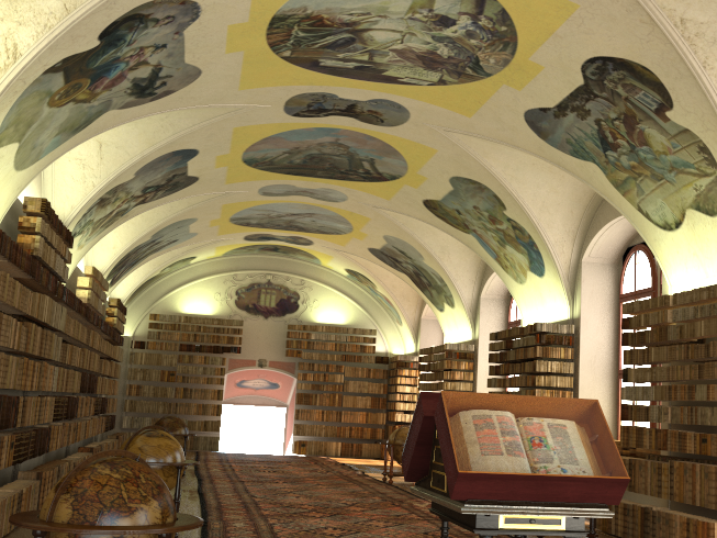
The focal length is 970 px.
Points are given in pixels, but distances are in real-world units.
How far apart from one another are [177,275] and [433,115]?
20964 mm

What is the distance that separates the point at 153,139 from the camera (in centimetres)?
1894

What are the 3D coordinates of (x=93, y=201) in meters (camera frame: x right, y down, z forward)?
(-5.30, -1.37, 19.93)

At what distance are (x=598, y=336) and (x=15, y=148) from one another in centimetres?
1267

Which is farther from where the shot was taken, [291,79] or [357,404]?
[357,404]

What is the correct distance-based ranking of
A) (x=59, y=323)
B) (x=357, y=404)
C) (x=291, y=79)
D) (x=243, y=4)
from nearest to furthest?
(x=243, y=4), (x=291, y=79), (x=59, y=323), (x=357, y=404)

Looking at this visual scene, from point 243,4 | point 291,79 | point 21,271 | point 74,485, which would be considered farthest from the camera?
point 291,79

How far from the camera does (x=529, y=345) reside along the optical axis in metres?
21.5

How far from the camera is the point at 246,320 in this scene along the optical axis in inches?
1479

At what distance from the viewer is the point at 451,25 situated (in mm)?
14245

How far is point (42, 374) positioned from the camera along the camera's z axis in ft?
56.4

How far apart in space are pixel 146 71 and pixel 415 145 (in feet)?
23.5

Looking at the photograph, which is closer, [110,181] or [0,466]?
[0,466]

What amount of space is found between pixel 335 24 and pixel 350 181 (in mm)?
10183

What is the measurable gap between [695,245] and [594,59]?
3.78 meters

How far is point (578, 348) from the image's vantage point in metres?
20.9

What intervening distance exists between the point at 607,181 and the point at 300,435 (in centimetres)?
2203

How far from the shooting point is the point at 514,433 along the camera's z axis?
697 cm

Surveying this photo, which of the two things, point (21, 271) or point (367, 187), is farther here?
point (367, 187)

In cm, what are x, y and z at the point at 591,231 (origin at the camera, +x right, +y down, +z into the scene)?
(502, -82, 2070)

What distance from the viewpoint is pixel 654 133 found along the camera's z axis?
47.9ft

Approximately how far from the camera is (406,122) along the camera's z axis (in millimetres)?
19087

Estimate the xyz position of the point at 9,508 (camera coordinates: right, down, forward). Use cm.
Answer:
(-436, 300, 1265)
